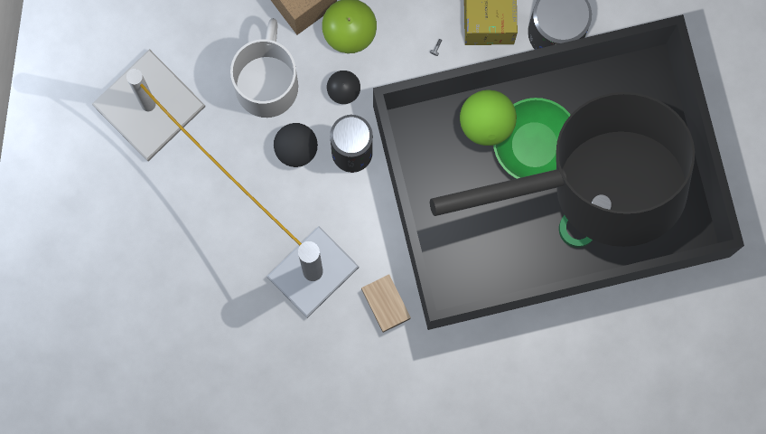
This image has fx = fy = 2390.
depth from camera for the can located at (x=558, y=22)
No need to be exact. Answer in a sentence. Its depth is about 300 cm.
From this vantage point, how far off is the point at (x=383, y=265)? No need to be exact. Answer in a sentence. That's 306 cm.
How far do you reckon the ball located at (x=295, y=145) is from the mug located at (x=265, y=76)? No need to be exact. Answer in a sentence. I get 12 cm.
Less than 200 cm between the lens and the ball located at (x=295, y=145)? no
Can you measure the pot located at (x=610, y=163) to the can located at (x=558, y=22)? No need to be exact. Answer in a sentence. The distance is about 19 cm.
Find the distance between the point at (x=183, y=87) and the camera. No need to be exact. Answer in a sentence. It's about 308 cm away.
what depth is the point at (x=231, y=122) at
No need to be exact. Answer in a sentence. That's 309 cm.
